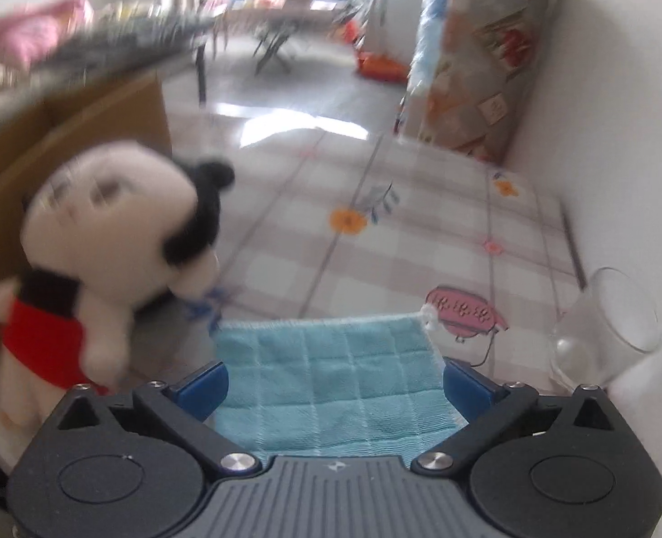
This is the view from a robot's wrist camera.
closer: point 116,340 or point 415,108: point 116,340
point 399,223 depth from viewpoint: 0.305m
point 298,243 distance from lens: 0.277m
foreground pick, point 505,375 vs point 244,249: point 505,375
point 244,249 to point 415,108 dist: 0.751m
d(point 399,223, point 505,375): 0.164m
